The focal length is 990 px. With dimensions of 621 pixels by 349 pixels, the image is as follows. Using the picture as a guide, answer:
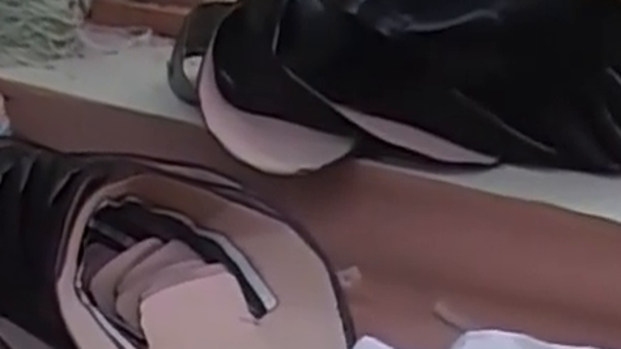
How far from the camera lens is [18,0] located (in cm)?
100.5

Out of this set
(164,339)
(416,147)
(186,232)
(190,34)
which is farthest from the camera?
(190,34)

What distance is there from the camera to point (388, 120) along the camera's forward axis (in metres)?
0.771

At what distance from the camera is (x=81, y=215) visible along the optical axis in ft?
2.103

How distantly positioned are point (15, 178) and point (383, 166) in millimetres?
269

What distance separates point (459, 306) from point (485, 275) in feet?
0.125

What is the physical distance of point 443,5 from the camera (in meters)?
0.724

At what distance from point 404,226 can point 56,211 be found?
0.248m

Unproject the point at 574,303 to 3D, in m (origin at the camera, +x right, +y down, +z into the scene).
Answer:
(0.176, 0.086, 0.662)

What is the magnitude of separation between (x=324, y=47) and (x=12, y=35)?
42.2cm

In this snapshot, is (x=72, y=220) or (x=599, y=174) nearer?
(x=72, y=220)

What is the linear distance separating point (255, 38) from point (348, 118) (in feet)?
0.421

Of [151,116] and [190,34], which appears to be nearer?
[151,116]

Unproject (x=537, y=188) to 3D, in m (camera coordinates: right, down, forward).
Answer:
(0.172, 0.011, 0.749)

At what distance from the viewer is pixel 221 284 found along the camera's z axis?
66.2 cm

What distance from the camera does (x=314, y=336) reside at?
2.073ft

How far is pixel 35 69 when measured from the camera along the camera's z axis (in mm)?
995

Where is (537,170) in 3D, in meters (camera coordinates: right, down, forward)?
(0.170, -0.003, 0.739)

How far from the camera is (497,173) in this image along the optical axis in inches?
29.60

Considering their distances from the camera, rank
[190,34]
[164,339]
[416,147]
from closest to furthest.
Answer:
[164,339], [416,147], [190,34]

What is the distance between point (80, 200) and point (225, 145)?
175 millimetres

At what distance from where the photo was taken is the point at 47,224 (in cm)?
69.1

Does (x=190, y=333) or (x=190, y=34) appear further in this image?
(x=190, y=34)
